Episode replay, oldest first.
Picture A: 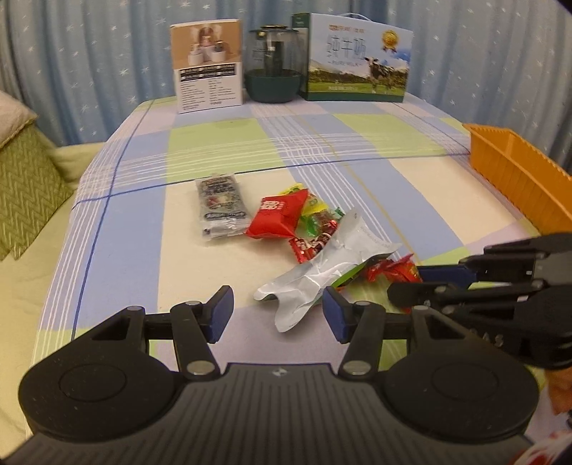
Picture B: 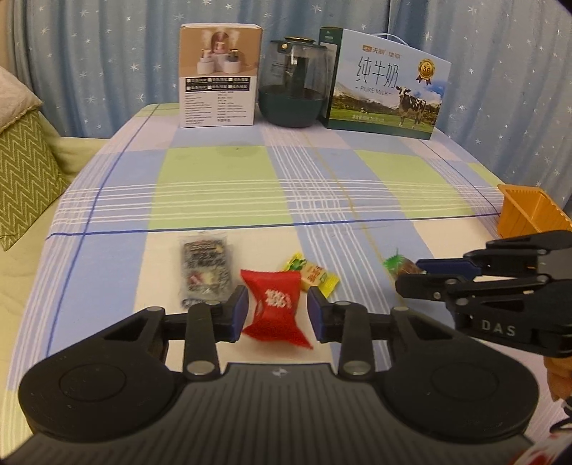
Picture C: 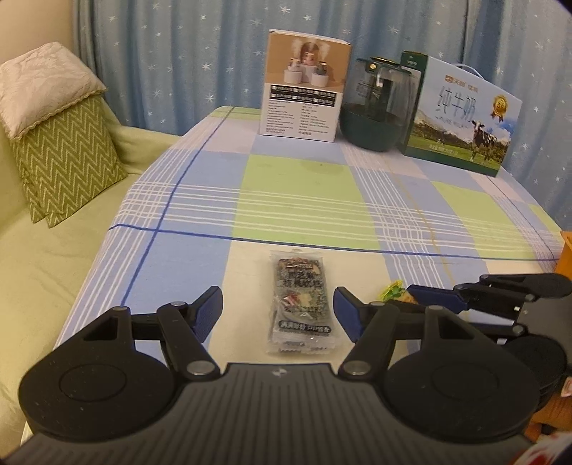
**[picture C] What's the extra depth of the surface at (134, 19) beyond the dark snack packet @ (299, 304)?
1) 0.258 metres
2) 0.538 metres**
2) 0.538 metres

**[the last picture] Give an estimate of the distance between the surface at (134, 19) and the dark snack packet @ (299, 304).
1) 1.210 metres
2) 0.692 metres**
1) 1.210 metres

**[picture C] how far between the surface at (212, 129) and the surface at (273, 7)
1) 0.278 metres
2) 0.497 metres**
2) 0.497 metres

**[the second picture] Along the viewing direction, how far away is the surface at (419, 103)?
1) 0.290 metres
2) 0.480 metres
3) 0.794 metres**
2) 0.480 metres

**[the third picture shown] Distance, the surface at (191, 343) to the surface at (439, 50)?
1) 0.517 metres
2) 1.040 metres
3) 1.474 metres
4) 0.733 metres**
4) 0.733 metres

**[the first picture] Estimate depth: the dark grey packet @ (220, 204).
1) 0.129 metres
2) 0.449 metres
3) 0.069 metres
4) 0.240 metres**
4) 0.240 metres

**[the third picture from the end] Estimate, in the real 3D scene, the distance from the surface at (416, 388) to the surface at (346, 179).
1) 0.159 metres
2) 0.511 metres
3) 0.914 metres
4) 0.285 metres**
4) 0.285 metres

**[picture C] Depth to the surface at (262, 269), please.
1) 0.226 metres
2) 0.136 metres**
1) 0.226 metres

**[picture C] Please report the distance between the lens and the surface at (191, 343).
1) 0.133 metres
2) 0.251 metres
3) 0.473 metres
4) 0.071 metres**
4) 0.071 metres

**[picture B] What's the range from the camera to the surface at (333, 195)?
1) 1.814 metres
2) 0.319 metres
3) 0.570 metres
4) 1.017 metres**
2) 0.319 metres

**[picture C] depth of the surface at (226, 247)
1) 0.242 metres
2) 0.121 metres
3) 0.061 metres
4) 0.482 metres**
1) 0.242 metres

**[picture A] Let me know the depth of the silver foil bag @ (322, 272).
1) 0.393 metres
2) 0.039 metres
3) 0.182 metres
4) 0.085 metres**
3) 0.182 metres

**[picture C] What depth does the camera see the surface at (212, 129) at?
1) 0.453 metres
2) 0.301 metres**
1) 0.453 metres

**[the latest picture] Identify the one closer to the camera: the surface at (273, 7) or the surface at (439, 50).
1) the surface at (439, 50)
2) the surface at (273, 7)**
1) the surface at (439, 50)

